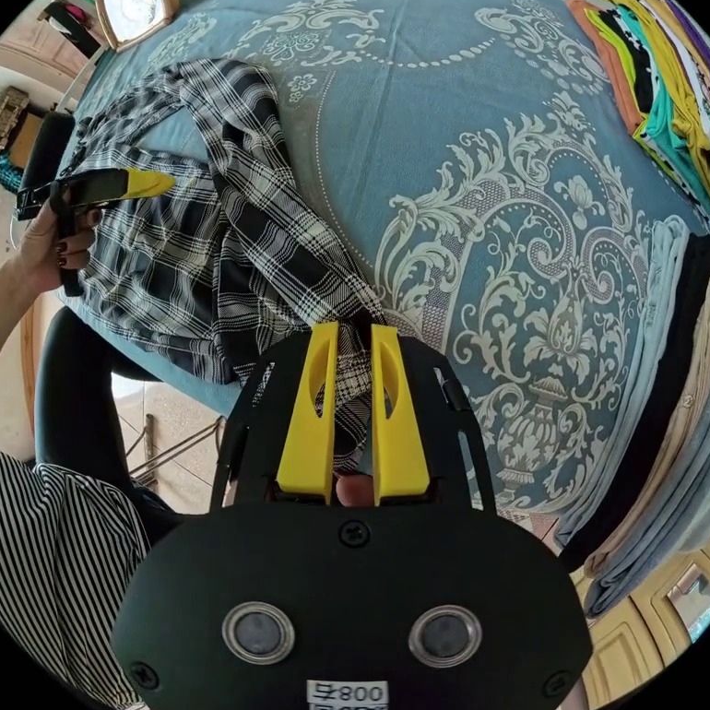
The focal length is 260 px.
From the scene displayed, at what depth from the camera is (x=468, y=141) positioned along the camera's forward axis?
0.614 feet

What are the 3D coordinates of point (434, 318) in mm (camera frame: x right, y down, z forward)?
(70, -31, 216)

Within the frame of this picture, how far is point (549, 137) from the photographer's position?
0.165 m

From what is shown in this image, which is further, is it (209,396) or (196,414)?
(196,414)

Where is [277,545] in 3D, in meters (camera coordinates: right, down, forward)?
(-0.016, 0.040, 0.045)

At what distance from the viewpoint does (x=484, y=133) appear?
0.181 meters

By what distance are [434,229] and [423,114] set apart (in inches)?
5.44

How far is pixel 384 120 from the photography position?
0.653 feet

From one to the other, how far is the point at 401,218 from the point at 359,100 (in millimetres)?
162

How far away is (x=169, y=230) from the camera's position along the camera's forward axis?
245 millimetres

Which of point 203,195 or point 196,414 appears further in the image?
point 196,414

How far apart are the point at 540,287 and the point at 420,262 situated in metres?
0.118

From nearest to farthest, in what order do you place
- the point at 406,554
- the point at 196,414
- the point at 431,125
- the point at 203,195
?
the point at 406,554 < the point at 431,125 < the point at 203,195 < the point at 196,414

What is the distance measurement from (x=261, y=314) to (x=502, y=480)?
29.0 centimetres

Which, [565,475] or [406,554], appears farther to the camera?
[565,475]

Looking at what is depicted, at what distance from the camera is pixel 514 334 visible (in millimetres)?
205

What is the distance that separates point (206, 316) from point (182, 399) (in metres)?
1.012

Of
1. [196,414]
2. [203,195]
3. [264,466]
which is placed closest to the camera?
[264,466]

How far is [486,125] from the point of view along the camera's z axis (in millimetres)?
179

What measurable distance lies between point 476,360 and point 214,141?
0.390 metres

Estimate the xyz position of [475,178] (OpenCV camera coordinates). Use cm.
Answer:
(11.6, -16.6, 19.3)

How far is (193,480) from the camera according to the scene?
107.2cm

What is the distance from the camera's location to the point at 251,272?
0.235 meters
